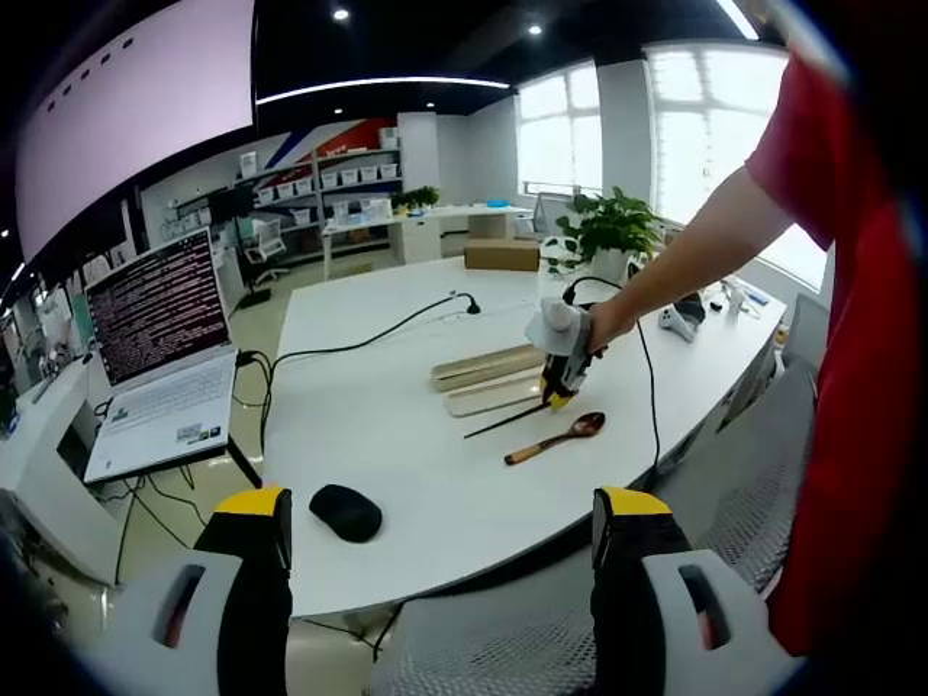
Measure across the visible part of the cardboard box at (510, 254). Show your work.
Actual size ≈ 28.1 cm
Opposite edges: (464, 252), (538, 256)
Apparent size = sqrt((538 - 464)^2 + (256 - 252)^2) = 74 px
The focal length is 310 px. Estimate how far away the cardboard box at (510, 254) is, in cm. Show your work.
Distance = focal length * actual size / apparent size = 310 * 28.1 / 74 = 117.7 cm
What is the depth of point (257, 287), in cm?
360.1
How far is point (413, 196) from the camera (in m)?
2.499
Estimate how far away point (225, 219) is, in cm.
295.6
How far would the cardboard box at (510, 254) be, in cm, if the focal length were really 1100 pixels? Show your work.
Distance = focal length * actual size / apparent size = 1100 * 28.1 / 74 = 417.7 cm
